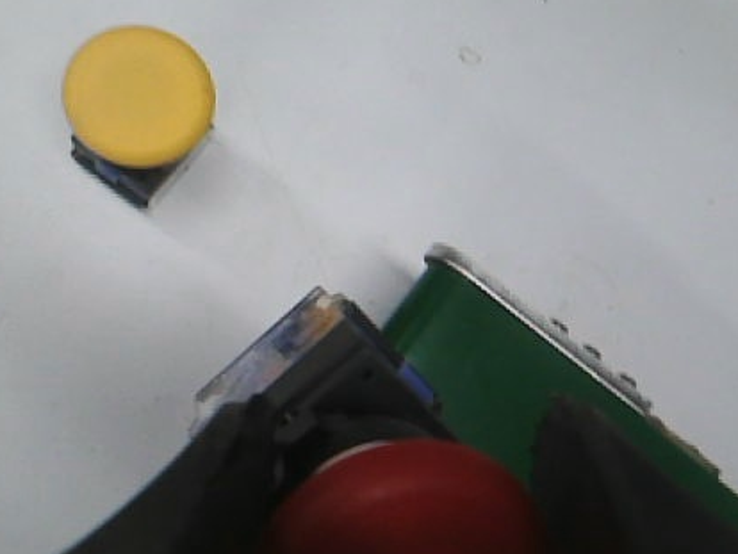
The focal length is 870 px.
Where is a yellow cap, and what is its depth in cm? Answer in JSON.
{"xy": [138, 84], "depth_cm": 23.2}
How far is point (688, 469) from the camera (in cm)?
26.9
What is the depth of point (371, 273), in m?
0.321
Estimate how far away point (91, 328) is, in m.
0.295
